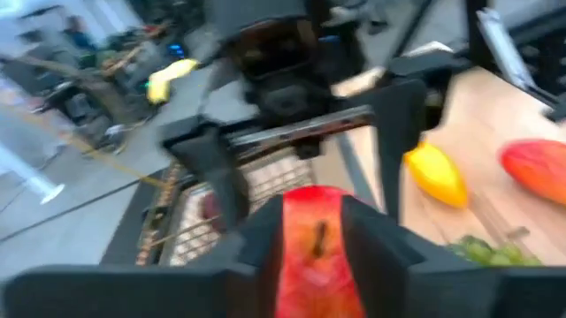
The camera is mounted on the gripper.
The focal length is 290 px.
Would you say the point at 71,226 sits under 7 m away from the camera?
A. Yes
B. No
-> A
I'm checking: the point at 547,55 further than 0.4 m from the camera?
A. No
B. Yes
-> B
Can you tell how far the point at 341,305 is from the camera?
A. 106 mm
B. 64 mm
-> A
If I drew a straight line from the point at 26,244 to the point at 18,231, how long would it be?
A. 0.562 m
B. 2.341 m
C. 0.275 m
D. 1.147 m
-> A
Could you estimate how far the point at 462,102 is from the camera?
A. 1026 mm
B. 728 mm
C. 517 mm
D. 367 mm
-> C
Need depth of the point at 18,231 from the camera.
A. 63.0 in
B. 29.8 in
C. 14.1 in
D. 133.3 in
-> D
